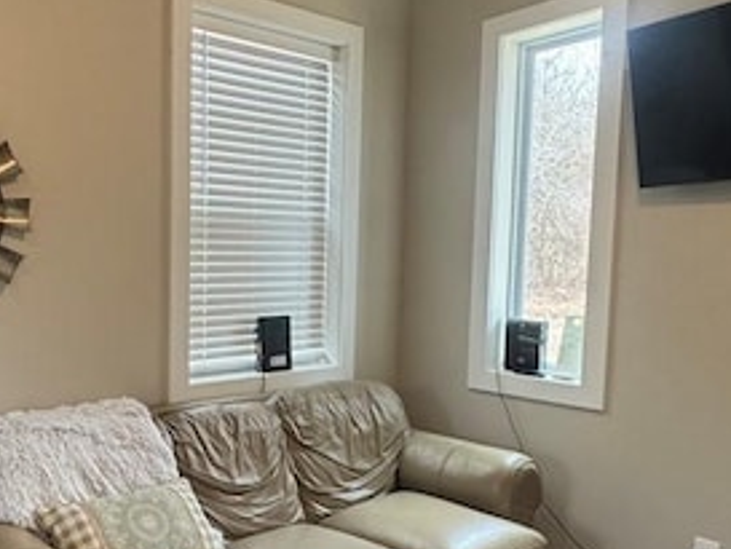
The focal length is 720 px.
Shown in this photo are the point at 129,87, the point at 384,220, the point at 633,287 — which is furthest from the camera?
the point at 384,220

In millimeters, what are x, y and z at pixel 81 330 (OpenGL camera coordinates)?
(-981, -192, -2323)

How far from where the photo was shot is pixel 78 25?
7.53 feet

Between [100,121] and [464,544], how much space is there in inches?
72.9

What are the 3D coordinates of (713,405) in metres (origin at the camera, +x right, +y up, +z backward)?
(1.14, -0.47, -2.81)

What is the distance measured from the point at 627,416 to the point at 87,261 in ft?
6.85

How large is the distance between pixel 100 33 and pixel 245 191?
859 mm

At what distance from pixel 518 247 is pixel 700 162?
781 millimetres

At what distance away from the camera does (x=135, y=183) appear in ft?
8.10

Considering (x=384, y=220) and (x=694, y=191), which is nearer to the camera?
(x=694, y=191)

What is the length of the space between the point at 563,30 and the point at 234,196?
1.45 m

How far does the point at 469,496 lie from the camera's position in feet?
9.24

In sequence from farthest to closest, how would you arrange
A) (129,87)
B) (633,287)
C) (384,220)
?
(384,220) → (633,287) → (129,87)

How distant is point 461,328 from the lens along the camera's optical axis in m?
3.40

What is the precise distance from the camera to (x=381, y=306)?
3521mm

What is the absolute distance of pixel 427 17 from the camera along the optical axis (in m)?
3.53

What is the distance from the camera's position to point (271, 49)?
303cm

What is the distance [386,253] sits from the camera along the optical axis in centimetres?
354

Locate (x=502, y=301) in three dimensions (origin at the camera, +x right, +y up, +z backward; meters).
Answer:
(0.55, -0.13, -3.35)

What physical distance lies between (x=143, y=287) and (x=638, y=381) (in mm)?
1861

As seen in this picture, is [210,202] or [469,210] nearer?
[210,202]

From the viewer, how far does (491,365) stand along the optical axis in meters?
3.33

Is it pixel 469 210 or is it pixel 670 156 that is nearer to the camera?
pixel 670 156
